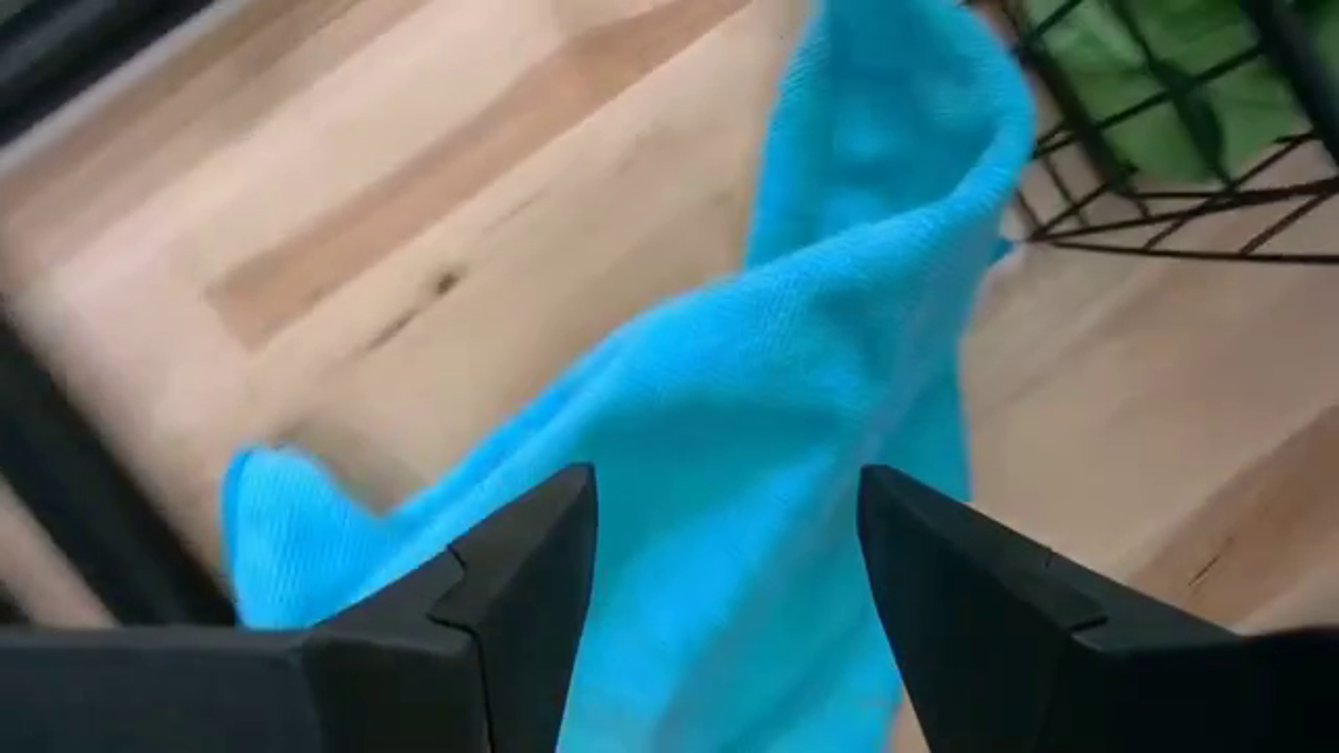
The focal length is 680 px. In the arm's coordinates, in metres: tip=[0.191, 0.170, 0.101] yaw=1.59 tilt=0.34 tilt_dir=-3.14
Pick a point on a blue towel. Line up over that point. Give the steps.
Blue towel: at (775, 383)
Going straight down, the gripper lands at: (716, 462)
Offset right in the picture ~ 0.013 m
Offset up in the picture ~ 0.019 m
Picture right, in the arm's axes = (cos(yaw), sin(yaw)) = (cos(1.59), sin(1.59)) = (-0.019, 1.000)
Picture up, in the arm's axes = (-sin(yaw), cos(yaw)) = (-1.000, -0.019)
Move = offset right * picture right + offset up * picture up = 0.013 * (-0.019, 1.000) + 0.019 * (-1.000, -0.019) = (-0.019, 0.013) m
Goal = tip + move = (0.191, 0.170) + (-0.019, 0.013) = (0.172, 0.183) m
Distance to move = sqrt((-0.019)**2 + 0.013**2) = 0.023 m
Already lined up (within 0.02 m)? 0.023 >= 0.02, so no
